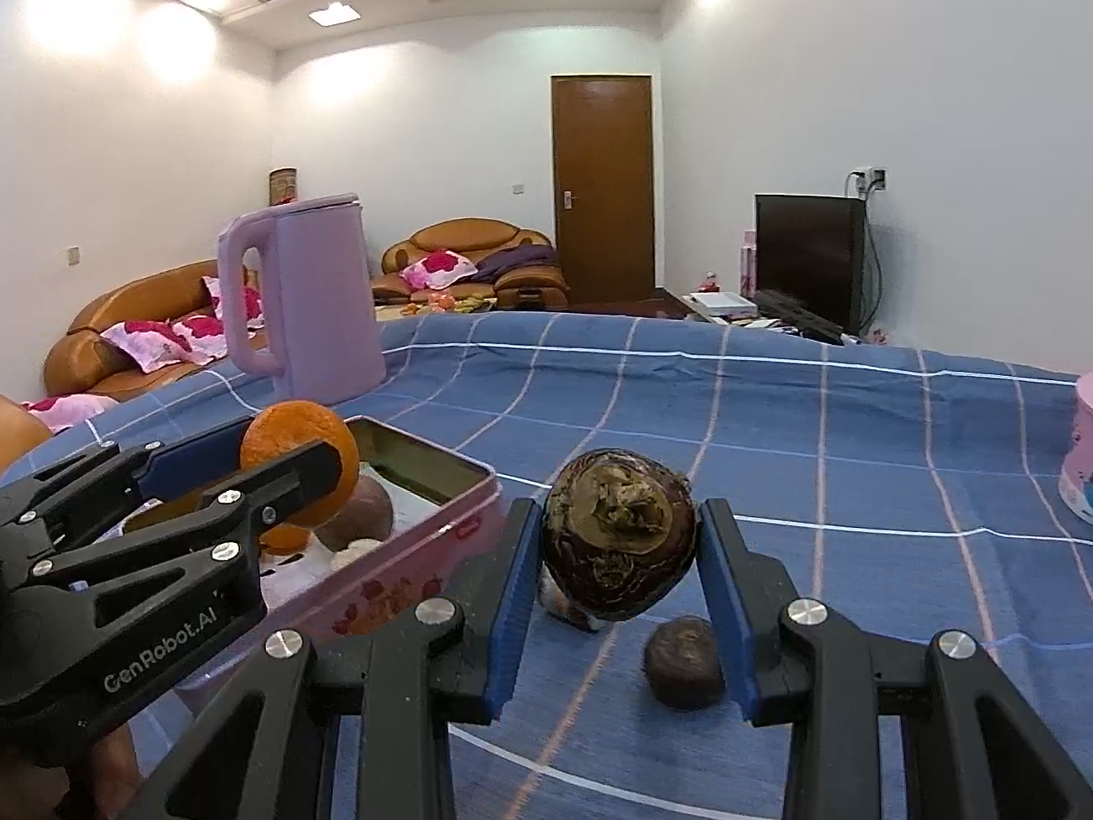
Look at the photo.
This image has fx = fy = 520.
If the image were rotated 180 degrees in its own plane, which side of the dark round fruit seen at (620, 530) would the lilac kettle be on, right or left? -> right
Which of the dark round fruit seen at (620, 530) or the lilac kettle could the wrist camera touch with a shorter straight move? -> the dark round fruit
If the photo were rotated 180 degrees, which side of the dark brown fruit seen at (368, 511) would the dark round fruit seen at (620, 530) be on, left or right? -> left
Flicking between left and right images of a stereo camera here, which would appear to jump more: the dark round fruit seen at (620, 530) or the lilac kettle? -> the dark round fruit
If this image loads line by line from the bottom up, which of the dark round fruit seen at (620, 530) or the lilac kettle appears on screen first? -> the dark round fruit
